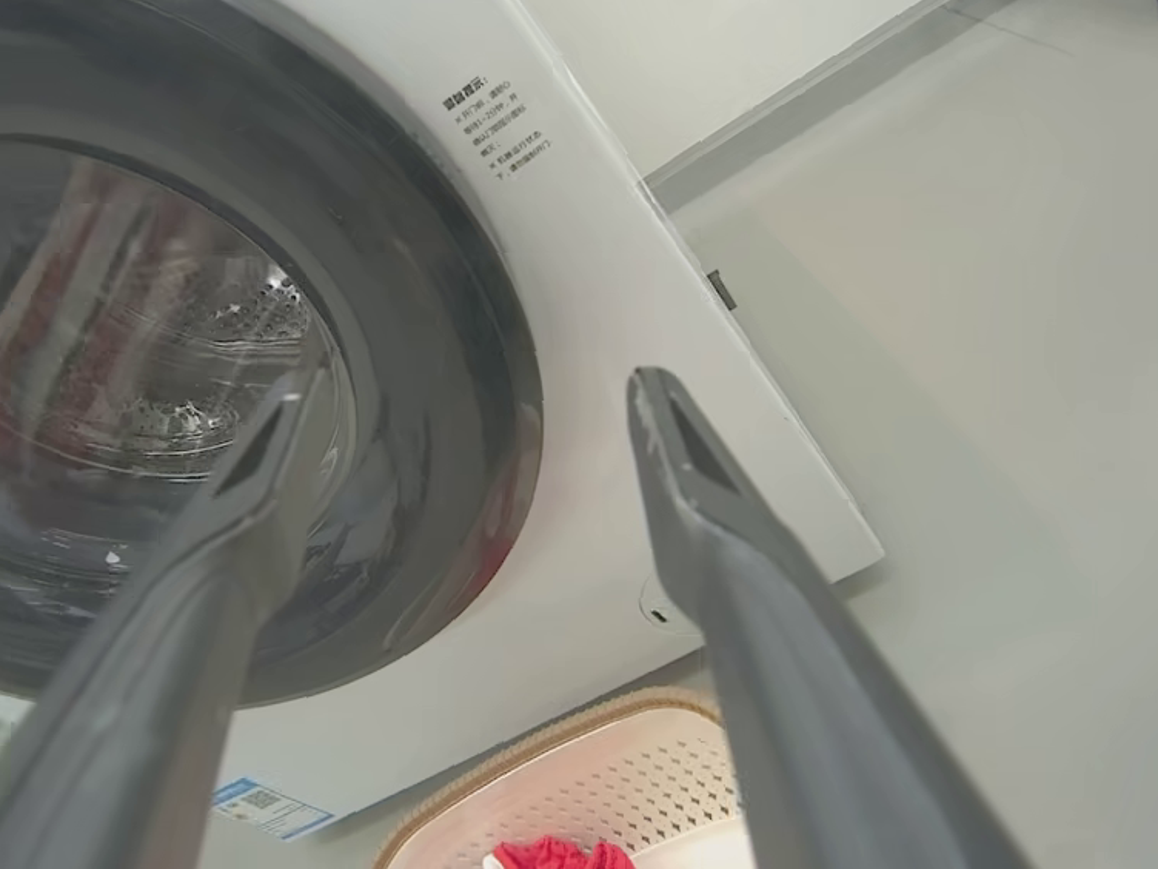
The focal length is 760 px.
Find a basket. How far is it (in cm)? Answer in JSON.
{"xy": [616, 778], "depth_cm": 50.7}
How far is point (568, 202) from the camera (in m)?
0.38
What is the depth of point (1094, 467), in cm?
52.0
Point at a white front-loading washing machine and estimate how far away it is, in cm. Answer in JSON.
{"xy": [62, 111], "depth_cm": 32.2}
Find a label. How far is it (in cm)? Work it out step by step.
Position in the image: (485, 108)
Edge pixels: (467, 82), (527, 164)
Size in pixels = sqrt((527 - 467)^2 + (164 - 82)^2) = 102 px
True size ≈ 4.6 cm
Depth = focal length * true size / size in pixels = 760 * 4.6 / 102 = 34.3 cm
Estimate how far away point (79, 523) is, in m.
0.52
